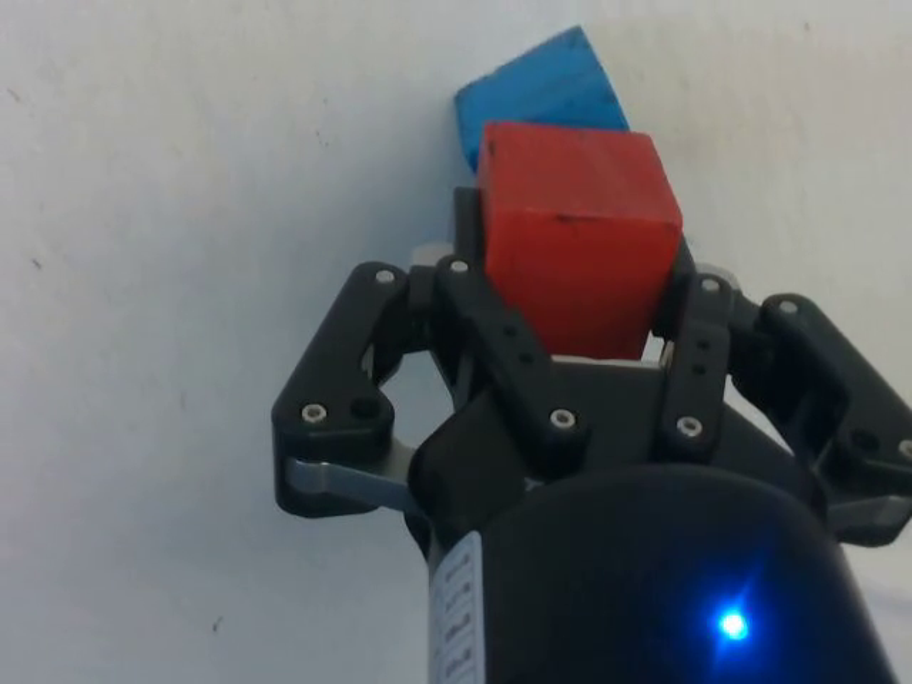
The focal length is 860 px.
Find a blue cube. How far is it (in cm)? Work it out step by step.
Position in the image: (542, 94)
Edge pixels: (459, 134), (606, 75)
Span in pixels = √((606 - 459)² + (134 - 75)²) = 158 px
Actual span ≈ 5.0 cm
Depth = focal length × actual span / span in pixels = 860 × 5.0 / 158 = 27.2 cm
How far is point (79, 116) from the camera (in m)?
0.309
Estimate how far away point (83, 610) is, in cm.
48.4
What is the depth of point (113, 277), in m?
0.350
